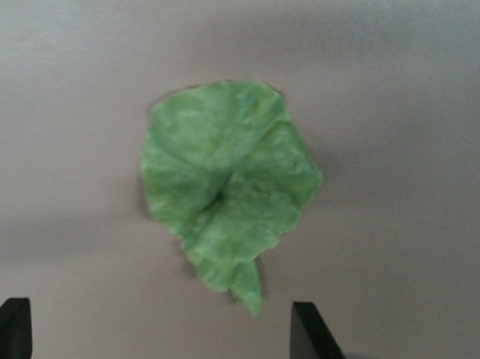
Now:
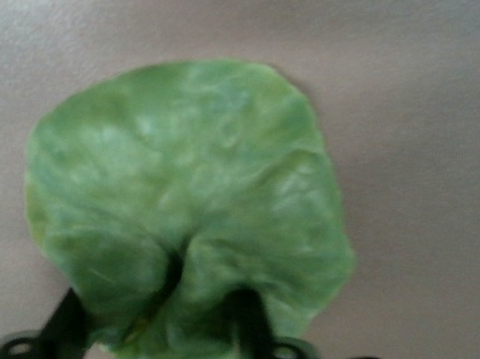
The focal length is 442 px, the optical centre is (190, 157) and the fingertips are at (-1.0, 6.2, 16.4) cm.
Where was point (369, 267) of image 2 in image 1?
[328, 182]
